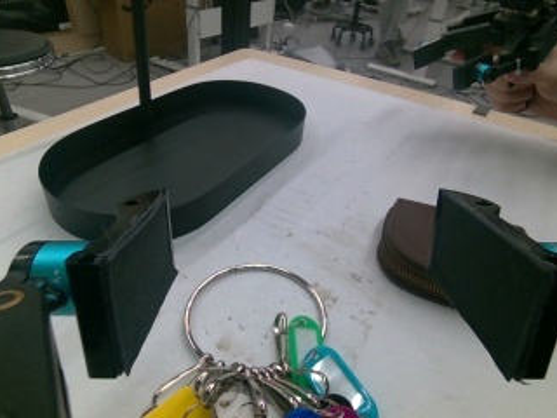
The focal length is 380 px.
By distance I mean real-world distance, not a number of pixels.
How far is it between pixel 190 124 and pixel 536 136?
455 millimetres

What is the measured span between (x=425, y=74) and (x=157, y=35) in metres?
1.87

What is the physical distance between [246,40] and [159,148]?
1.14 meters

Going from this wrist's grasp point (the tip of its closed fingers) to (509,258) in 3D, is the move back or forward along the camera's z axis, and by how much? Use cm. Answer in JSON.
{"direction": "back", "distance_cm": 3.5}

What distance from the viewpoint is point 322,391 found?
0.649ft

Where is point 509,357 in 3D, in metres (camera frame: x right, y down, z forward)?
(0.047, 0.031, 0.078)

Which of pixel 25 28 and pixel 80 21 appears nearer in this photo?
pixel 25 28

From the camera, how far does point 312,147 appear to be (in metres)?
0.42

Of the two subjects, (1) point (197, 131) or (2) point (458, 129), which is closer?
(1) point (197, 131)

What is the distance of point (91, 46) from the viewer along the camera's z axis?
8.177ft

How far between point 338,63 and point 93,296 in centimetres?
221.4

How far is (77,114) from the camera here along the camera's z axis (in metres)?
0.47

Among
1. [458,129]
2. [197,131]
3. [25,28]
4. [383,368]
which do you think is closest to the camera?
[383,368]

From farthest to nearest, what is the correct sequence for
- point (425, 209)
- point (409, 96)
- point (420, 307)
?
1. point (409, 96)
2. point (425, 209)
3. point (420, 307)

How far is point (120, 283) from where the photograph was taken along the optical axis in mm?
74

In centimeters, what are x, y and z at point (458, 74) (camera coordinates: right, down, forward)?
(20.2, -15.2, 42.9)

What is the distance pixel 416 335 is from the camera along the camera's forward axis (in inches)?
9.42

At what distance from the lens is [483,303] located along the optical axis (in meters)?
0.09

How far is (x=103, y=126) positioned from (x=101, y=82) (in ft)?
6.58

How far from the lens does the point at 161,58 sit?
2.48 metres

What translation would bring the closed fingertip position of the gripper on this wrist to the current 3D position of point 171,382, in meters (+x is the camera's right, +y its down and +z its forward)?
(-0.063, 0.084, 0.084)

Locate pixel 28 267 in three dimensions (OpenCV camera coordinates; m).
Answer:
(-0.051, 0.012, 0.075)

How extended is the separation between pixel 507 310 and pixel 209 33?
2371 millimetres

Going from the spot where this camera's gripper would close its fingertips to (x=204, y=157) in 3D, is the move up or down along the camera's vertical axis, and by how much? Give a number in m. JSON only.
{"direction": "up", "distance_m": 0.059}

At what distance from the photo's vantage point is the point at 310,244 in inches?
11.64

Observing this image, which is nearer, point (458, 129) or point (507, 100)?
point (507, 100)

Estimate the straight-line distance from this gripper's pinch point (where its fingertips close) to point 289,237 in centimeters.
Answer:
18.6
